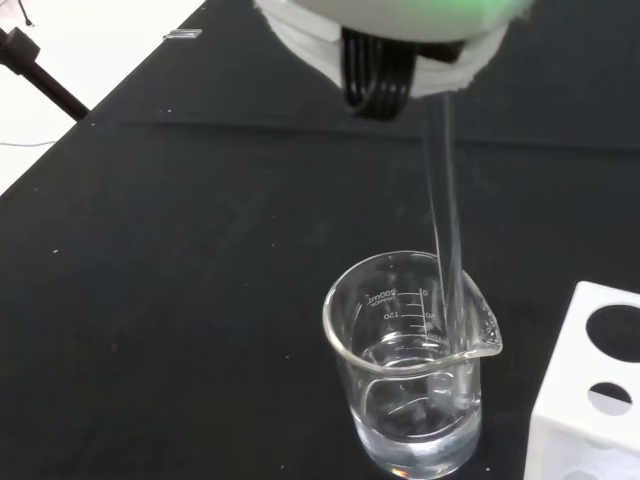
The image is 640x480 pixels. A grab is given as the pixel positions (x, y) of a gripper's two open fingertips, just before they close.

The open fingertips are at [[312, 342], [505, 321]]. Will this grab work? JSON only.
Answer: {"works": true}

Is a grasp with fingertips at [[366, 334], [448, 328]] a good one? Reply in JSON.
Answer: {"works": false, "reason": "too_narrow"}

